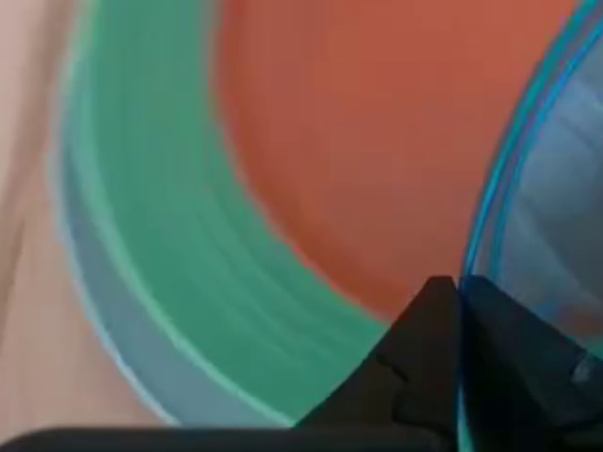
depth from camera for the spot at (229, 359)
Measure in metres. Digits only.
0.200
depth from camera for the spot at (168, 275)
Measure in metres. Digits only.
0.205
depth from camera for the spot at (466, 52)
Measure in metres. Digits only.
0.222
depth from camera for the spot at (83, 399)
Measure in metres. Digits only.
0.230
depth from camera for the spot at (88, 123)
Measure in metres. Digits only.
0.201
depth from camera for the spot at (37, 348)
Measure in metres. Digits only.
0.231
